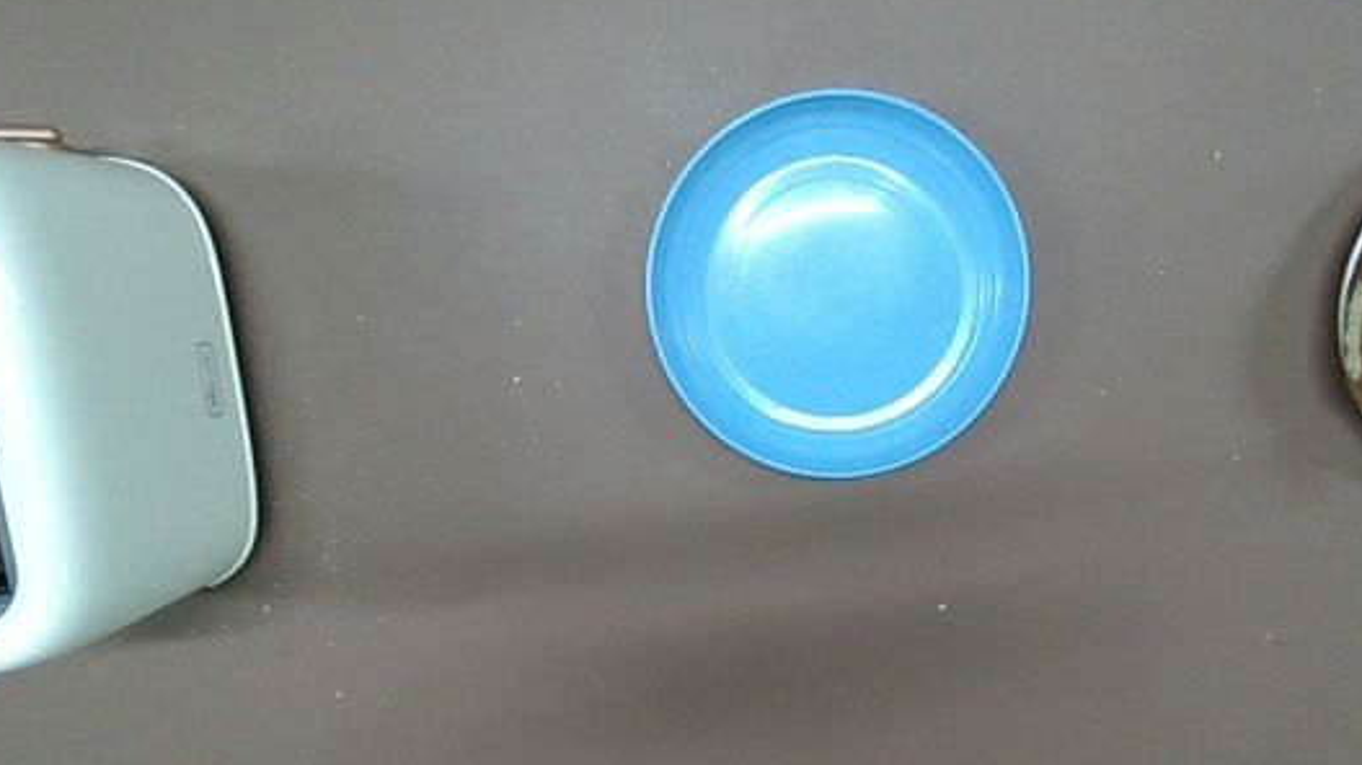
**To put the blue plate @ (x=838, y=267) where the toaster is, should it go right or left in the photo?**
left

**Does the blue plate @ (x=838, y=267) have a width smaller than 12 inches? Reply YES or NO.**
YES

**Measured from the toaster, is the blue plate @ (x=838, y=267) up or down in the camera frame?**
up

